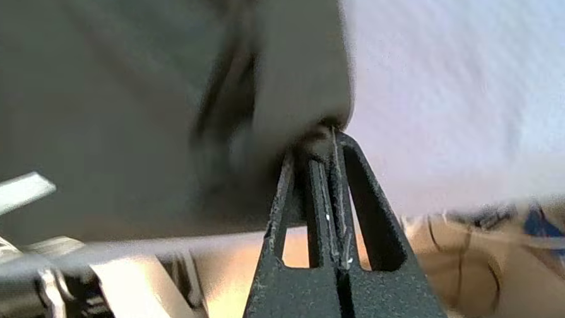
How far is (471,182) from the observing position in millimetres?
270

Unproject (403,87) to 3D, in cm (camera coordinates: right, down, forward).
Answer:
(6.5, -3.9, 21.6)

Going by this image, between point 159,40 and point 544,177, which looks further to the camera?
point 544,177

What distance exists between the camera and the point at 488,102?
0.23m

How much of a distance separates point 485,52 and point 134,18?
0.18 meters

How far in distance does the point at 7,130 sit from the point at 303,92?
0.14 meters

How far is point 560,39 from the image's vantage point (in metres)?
0.22

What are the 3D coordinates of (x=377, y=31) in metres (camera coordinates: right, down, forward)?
(0.047, -0.063, 0.196)

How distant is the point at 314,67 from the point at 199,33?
0.203ft

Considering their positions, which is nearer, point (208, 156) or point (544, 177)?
point (208, 156)

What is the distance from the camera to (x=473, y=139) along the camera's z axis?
0.25m

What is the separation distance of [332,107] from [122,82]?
10.5 centimetres

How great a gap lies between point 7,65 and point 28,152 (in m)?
0.04

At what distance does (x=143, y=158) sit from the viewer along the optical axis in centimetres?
19.9

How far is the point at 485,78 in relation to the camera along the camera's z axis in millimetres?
224

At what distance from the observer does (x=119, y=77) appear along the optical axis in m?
0.19

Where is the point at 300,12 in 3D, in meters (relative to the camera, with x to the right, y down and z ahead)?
(0.006, -0.055, 0.149)

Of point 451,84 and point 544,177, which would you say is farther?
point 544,177

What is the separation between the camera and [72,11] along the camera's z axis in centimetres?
17.5

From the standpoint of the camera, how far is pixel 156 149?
19.8 centimetres
